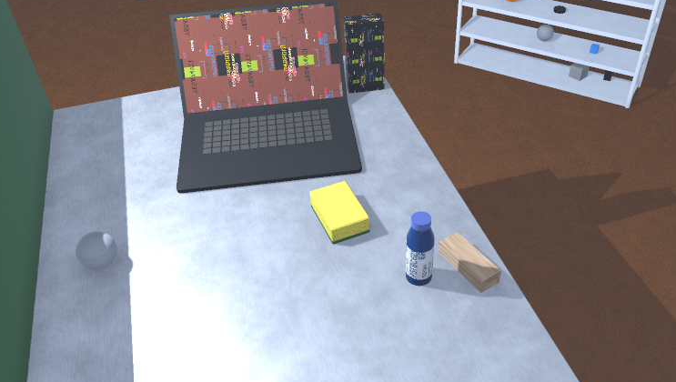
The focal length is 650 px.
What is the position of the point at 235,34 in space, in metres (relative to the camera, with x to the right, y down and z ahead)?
(-0.220, -0.336, 1.391)

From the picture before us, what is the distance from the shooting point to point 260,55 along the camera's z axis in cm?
140.0

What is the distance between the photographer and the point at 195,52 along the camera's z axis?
139.1cm

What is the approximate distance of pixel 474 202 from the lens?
217.6 centimetres

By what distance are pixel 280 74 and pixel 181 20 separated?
9.30 inches

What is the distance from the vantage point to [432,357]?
937 mm

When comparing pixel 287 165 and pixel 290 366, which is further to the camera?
pixel 287 165

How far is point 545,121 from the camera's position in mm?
2494

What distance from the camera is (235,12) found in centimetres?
138.5

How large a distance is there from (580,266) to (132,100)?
4.438ft

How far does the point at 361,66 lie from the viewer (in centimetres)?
142.6

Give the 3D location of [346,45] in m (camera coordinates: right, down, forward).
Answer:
(0.018, -0.312, 1.395)

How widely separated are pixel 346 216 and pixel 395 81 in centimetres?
174.4

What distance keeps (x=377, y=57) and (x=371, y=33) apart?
2.41 inches

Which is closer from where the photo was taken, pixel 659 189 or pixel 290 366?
pixel 290 366

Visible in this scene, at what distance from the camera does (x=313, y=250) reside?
1109 millimetres

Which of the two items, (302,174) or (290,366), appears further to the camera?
(302,174)
